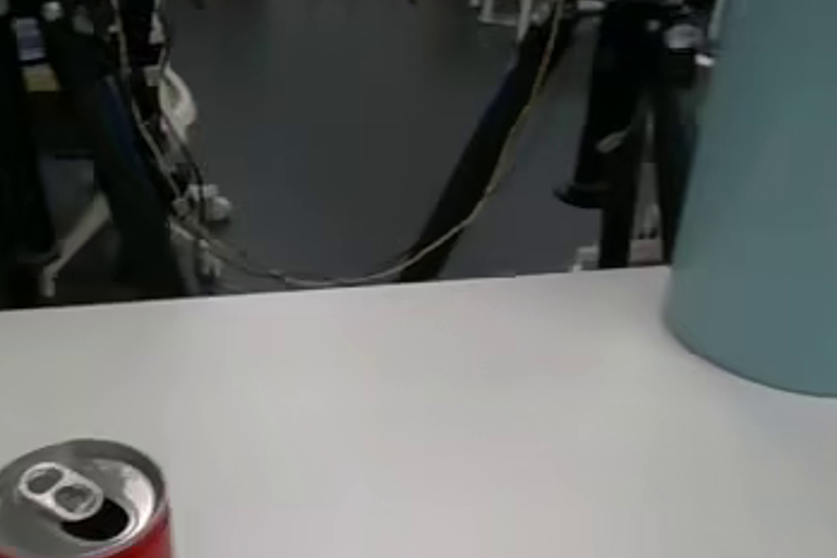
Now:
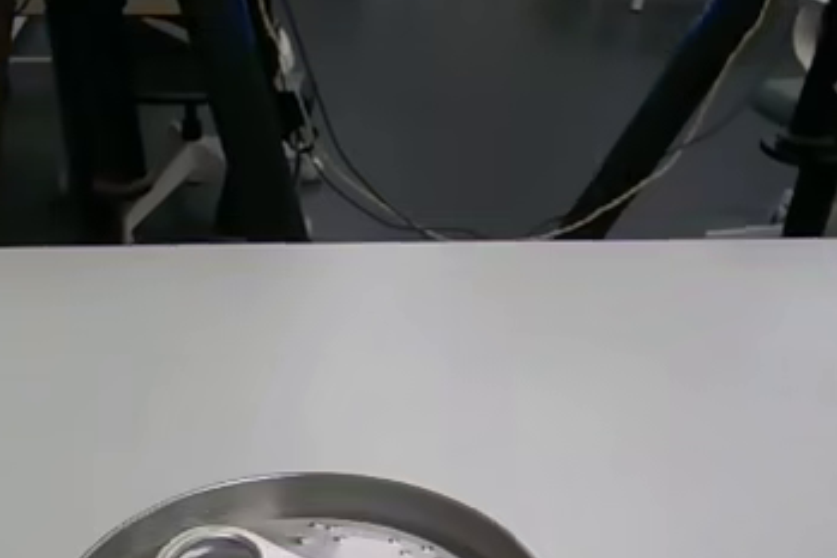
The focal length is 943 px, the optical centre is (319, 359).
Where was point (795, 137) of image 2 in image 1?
[578, 185]
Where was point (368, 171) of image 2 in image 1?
[273, 209]
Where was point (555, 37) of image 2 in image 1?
[446, 72]
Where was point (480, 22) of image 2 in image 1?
[376, 61]
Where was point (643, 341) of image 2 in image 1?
[388, 354]
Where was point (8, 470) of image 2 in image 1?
out of view
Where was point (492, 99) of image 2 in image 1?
[388, 135]
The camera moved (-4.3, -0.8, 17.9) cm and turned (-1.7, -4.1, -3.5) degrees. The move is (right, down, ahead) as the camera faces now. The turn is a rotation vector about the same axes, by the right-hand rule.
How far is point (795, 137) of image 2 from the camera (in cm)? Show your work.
Same point in image 1: (578, 185)
Lens distortion: small
With the camera's turn undone = (578, 185) rotated by (1.7, 4.1, 3.5) degrees = (665, 170)
Disparity in x = 665 - 795 = -130 px
Pixels from centre = 665 - 319 = 346 px
Depth = (focal length · move right - pixels from centre · move ahead) / disparity = (943 · (-4.3) - 346 · 17.9) / (-130) = (-4054.9 - 6193.4) / (-130) = -10248.3 / (-130) = 78.8 cm
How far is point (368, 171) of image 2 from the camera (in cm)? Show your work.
Same point in image 1: (273, 209)
Lens distortion: small
With the camera's turn undone = (273, 209) rotated by (1.7, 4.1, 3.5) degrees = (351, 180)
Disparity in x = 351 - 368 = -17 px
Pixels from centre = 351 - 319 = 32 px
Depth = (focal length · move right - pixels from centre · move ahead) / disparity = (943 · (-4.3) - 32 · 17.9) / (-17) = (-4054.9 - 572.8) / (-17) = -4627.7 / (-17) = 272.2 cm
